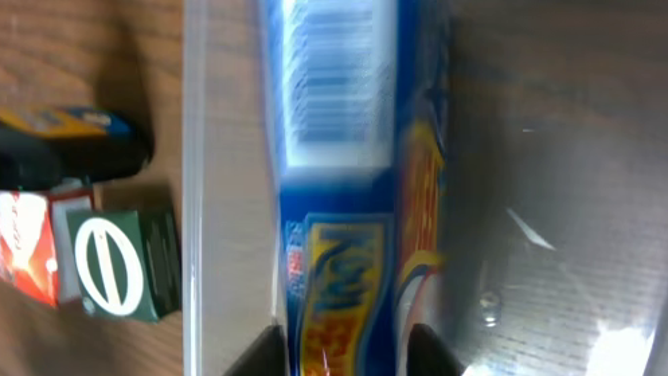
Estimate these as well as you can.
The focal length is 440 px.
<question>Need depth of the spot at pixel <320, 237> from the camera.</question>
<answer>Its depth is about 76 mm.</answer>
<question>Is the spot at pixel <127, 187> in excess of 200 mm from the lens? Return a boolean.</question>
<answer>true</answer>
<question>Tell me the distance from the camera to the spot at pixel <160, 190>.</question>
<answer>Around 247 mm.</answer>
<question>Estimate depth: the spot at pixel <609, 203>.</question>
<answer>Estimated at 148 mm.</answer>
